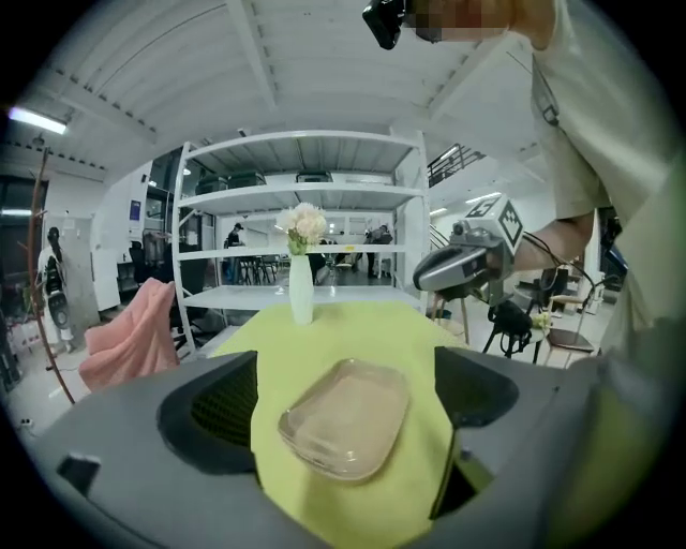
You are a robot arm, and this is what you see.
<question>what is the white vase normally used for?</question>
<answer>holding flowers</answer>
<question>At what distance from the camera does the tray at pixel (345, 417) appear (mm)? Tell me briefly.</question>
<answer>I'd say 176mm.</answer>
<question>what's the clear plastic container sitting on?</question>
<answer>the yellow-green tabletop</answer>
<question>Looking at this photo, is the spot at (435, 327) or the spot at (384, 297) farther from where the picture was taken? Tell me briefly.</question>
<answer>It's the spot at (384, 297).</answer>
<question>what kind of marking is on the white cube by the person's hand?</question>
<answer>black and white square marker pattern</answer>
